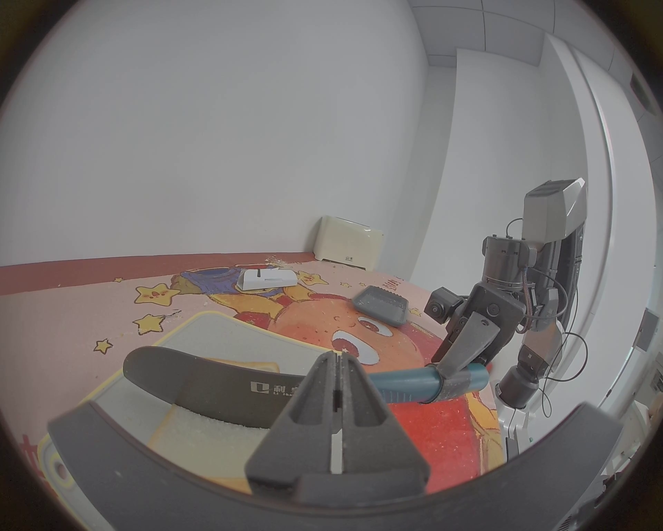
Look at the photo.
What's the range from the camera to the spot at (483, 208)?
96.2 centimetres
Less than 50 centimetres from the camera: is that where the spot at (441, 154) is?
No
What's the z-distance of the spot at (492, 287) from the camera?
13.5 centimetres
